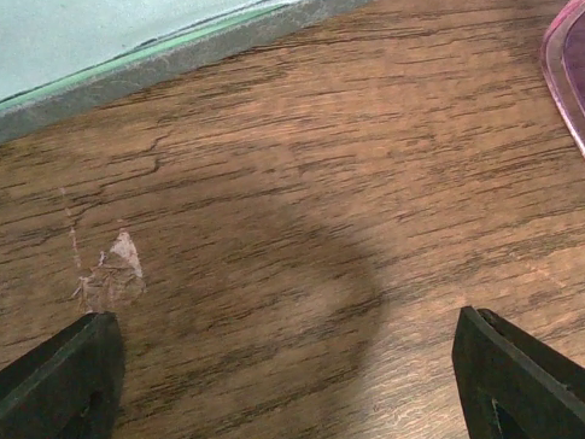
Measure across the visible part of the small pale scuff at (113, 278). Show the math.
True size ≈ 1.1 cm
Edges: (96, 264), (136, 298)
Apparent size = √((136 - 96)² + (298 - 264)²) = 52 px
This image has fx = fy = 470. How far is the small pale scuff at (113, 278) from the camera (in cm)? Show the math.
Distance from the camera = focal length × true size / apparent size = 470 × 1.1 / 52 = 9.9 cm
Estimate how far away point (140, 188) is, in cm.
10.6
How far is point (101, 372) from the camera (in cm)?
8.5
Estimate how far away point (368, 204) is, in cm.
11.8
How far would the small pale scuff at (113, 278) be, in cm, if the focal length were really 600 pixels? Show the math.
Distance from the camera = focal length × true size / apparent size = 600 × 1.1 / 52 = 12.7 cm
